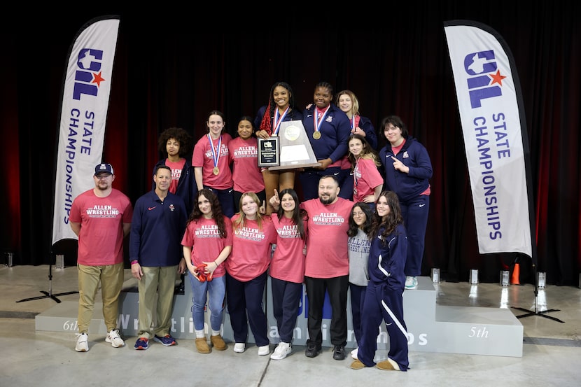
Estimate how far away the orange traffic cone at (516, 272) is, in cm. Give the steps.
Endpoints: (515, 263), (515, 285)
Actual size: about 27.0 cm
Size in pixels = 285 - 263 = 22 px
Focal length: about 550 px
Distance from the camera = focal length * actual size / size in pixels = 550 * 27.0 / 22 = 675.0 cm
